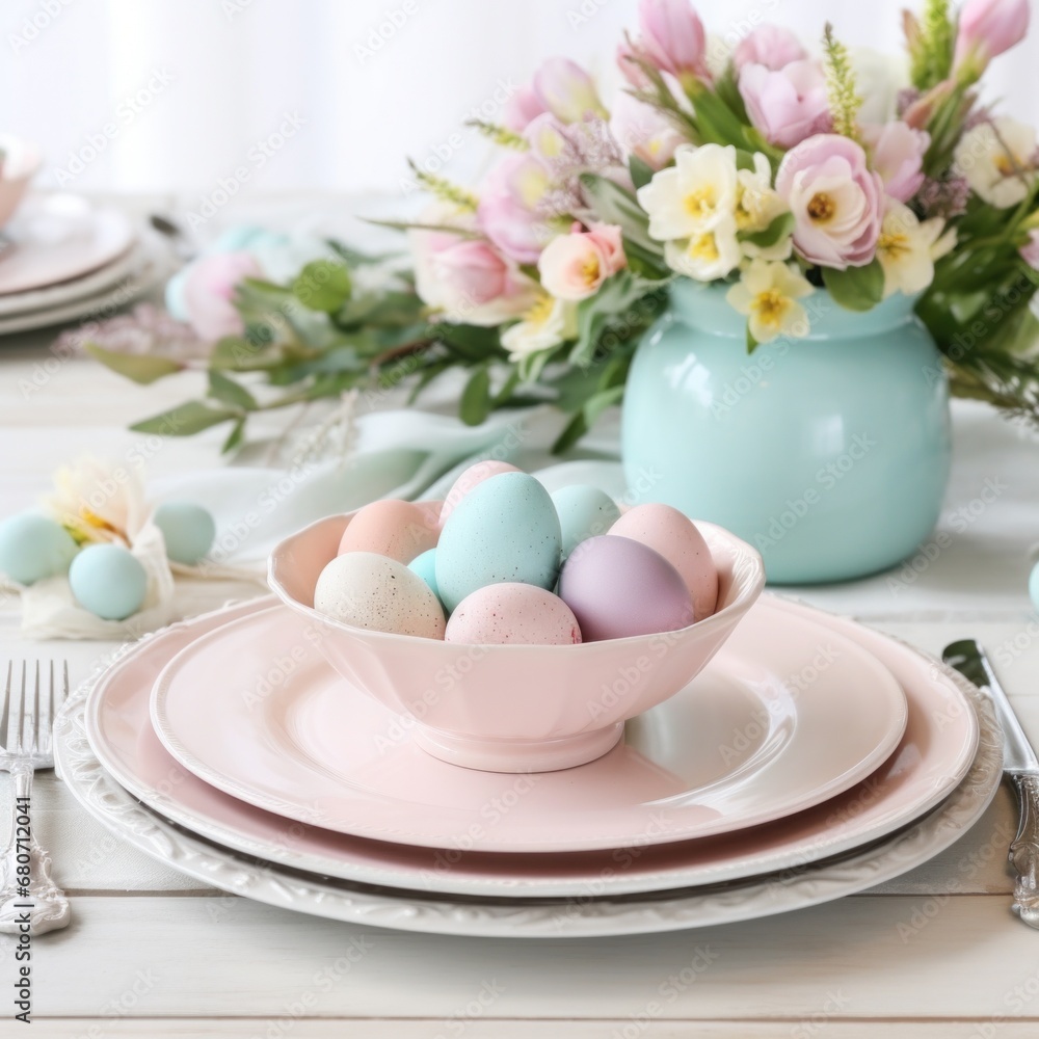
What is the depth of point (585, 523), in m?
1.013
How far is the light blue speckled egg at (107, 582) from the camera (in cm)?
113.6
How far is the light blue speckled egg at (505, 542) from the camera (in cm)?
97.4
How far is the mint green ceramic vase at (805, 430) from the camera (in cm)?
119.2
